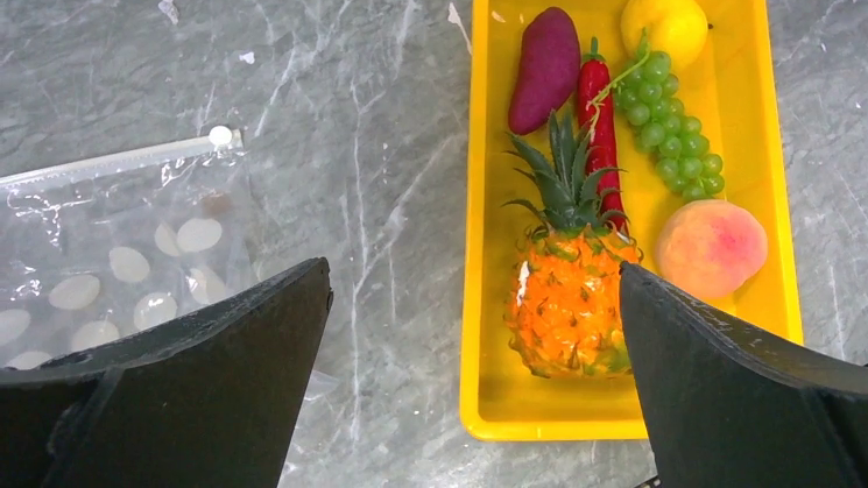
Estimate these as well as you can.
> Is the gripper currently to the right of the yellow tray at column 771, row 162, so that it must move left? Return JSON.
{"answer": false}
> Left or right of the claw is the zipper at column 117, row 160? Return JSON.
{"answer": "left"}
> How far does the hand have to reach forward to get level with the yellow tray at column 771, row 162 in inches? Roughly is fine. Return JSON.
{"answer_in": 8}
